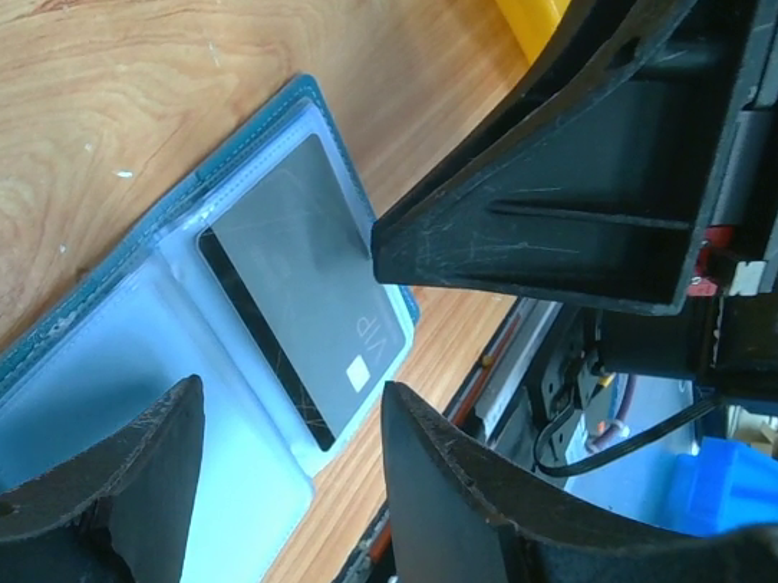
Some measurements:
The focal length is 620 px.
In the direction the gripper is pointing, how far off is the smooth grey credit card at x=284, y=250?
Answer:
~0.046 meters
